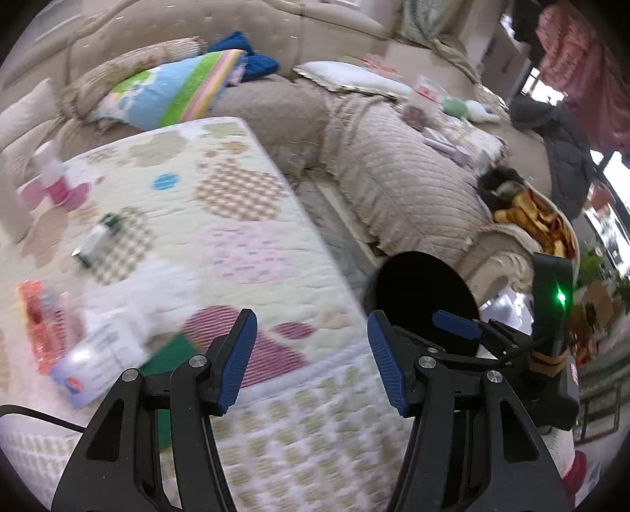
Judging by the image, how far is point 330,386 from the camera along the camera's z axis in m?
0.20

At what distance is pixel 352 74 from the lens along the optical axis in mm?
1076

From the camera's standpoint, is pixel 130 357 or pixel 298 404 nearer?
pixel 130 357

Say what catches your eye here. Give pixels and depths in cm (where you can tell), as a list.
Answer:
- striped blanket [177,91]: 63.9 cm
- beige sofa [393,177]: 80.2 cm
- white wrapper [99,354]
- pink-capped bottle [51,173]
- bin [421,295]: 39.5 cm
- small bottle [95,240]

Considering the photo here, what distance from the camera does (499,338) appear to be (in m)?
0.16

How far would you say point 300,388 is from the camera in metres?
0.19

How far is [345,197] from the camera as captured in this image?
111.2cm

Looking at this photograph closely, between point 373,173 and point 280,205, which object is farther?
point 373,173

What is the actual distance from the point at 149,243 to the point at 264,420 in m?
0.23

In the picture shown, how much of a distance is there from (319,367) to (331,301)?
0.237 ft

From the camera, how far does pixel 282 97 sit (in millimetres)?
885

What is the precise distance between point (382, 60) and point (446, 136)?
74.3cm

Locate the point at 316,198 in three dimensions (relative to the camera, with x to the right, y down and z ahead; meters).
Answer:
(0.022, -0.273, 1.106)

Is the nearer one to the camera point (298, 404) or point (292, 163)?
point (298, 404)

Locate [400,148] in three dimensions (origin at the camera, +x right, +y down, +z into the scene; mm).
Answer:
(326, -404, 791)

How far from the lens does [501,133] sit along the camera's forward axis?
2.744 ft

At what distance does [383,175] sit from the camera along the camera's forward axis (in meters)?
0.84

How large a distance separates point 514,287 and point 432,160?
1.672 ft
